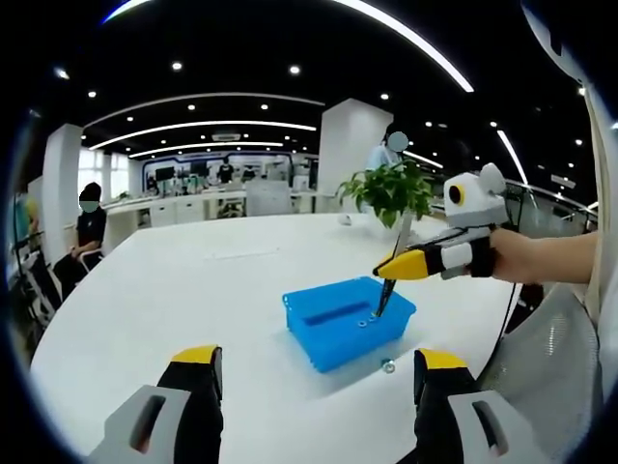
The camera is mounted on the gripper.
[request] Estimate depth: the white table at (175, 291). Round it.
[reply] about 35 centimetres
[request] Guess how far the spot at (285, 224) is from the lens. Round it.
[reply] about 96 centimetres
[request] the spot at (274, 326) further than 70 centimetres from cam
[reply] nope
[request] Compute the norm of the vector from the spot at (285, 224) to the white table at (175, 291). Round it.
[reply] about 67 centimetres
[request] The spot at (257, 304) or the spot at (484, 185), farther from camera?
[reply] the spot at (257, 304)
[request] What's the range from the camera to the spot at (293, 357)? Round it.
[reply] about 24 centimetres
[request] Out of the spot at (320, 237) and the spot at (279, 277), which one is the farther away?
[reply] the spot at (320, 237)
